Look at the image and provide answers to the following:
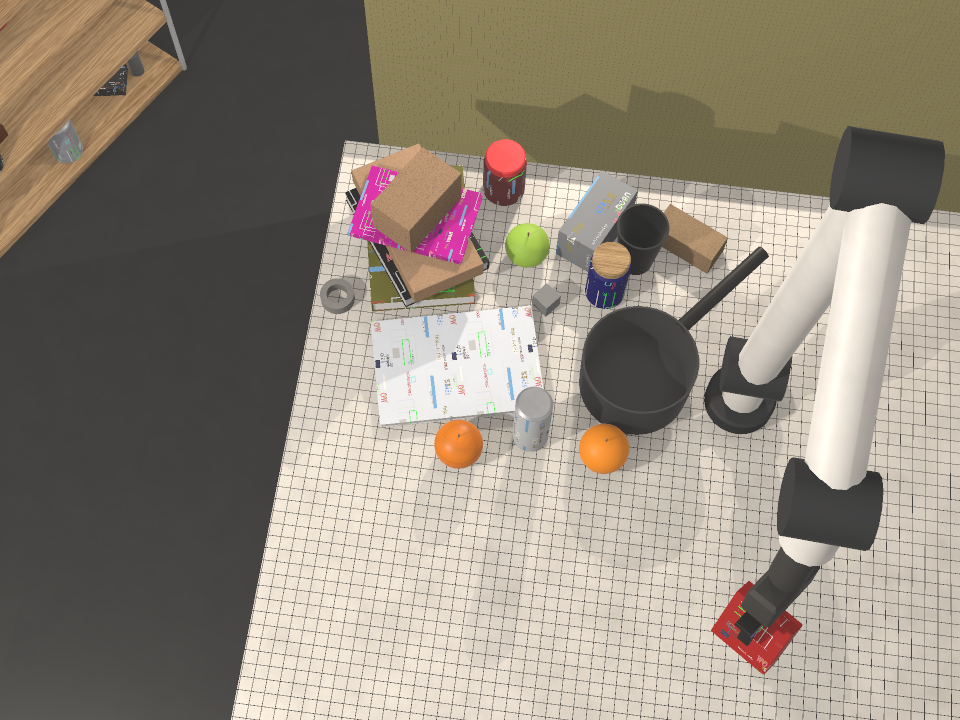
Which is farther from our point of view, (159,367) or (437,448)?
(159,367)

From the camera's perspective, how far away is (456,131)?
2663 millimetres

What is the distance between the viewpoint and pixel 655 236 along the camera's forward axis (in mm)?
2122

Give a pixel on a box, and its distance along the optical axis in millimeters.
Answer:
(763, 639), 1544 millimeters

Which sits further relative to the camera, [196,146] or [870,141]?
[196,146]

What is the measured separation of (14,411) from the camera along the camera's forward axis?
109.93 inches

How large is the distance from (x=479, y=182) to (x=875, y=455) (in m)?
0.75

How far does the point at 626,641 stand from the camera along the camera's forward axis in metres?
1.93

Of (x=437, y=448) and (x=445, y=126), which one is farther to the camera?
(x=445, y=126)

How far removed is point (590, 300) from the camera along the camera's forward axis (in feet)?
6.95

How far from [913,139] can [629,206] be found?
827 mm

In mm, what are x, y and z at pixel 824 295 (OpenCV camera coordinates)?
(386, -72, 1539)

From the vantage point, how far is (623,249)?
2038mm

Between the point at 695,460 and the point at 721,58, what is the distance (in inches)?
29.05

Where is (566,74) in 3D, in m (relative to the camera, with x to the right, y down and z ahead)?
(0.154, -0.508, 2.444)

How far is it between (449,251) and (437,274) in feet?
0.13

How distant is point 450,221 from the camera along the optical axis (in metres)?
2.08

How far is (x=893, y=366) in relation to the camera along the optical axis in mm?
2095
